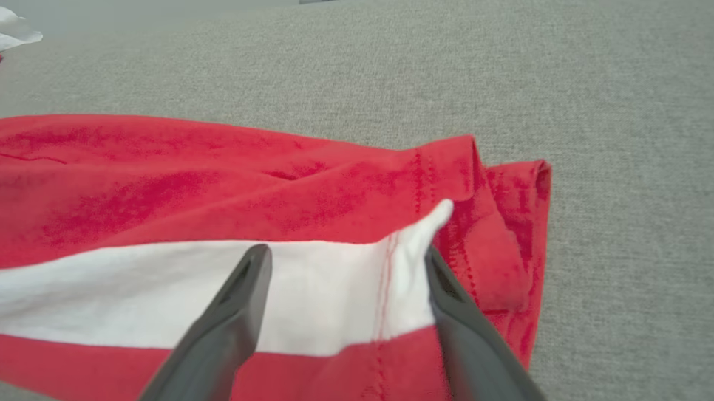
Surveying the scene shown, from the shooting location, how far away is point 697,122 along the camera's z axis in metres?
0.171

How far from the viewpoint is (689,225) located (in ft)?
0.467

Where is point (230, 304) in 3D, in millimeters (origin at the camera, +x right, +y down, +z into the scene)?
(-30, 25, 82)

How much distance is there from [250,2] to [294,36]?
0.430 meters

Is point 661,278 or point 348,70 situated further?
point 348,70

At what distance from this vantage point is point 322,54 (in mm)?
245

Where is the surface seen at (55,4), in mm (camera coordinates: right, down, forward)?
(-587, -386, 669)

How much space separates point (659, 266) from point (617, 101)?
8.7 centimetres

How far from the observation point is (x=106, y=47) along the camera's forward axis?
317 mm

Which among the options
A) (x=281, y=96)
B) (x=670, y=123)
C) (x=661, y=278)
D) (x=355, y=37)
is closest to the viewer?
(x=661, y=278)

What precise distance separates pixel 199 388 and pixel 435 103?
0.175 meters

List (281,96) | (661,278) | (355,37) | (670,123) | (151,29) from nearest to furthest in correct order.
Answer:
(661,278), (670,123), (281,96), (355,37), (151,29)

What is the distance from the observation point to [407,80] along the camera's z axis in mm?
214

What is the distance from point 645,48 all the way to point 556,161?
10.1cm

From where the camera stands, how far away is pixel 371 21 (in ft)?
0.878

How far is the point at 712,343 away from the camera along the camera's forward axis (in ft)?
0.389

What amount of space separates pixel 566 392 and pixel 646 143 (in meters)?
0.115

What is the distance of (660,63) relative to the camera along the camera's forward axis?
0.197 meters

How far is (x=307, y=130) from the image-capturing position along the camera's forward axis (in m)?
0.199

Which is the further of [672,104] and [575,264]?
[672,104]

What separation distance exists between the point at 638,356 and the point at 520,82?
13.8 cm

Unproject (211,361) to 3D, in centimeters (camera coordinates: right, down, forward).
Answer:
(-2.9, 3.2, 6.8)

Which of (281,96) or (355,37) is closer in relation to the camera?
(281,96)
